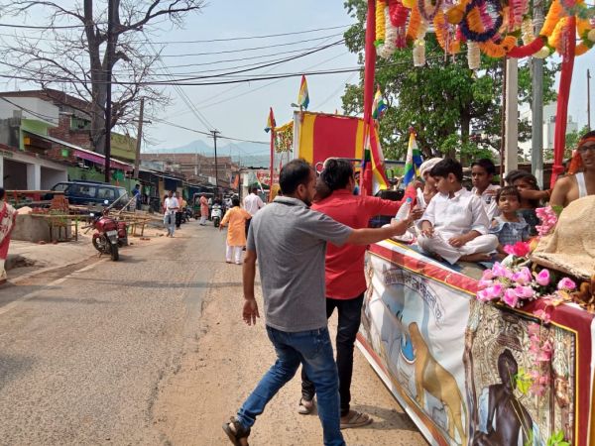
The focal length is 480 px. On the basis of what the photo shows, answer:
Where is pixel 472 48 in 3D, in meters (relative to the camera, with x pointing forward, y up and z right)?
(4.14, 1.51, 1.51)

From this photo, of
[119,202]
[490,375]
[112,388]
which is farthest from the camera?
[119,202]

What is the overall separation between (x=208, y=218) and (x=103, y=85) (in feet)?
36.2

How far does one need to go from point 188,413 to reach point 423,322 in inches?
72.5

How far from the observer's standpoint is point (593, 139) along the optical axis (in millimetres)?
3045

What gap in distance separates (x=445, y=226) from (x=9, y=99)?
33334 millimetres

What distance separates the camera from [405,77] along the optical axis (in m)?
16.1

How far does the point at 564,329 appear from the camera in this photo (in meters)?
1.82

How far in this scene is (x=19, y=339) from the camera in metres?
5.08

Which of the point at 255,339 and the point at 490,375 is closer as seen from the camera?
the point at 490,375

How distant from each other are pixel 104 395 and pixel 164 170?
146 feet

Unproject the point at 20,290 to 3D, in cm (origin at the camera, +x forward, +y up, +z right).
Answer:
(750, -106, -434)

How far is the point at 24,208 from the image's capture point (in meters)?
13.2

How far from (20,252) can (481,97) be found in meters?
13.1

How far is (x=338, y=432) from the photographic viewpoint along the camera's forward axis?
2.73 m

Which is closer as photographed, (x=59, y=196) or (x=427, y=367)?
(x=427, y=367)

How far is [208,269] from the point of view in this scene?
10.3 m

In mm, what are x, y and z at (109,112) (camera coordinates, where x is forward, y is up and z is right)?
(22281, 5148, -8749)

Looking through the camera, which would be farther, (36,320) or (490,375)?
(36,320)

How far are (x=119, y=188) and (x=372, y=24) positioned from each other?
2027 cm

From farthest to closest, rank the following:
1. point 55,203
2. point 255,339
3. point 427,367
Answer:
point 55,203 → point 255,339 → point 427,367

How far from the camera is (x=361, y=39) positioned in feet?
56.6

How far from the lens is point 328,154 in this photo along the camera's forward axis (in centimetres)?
1076
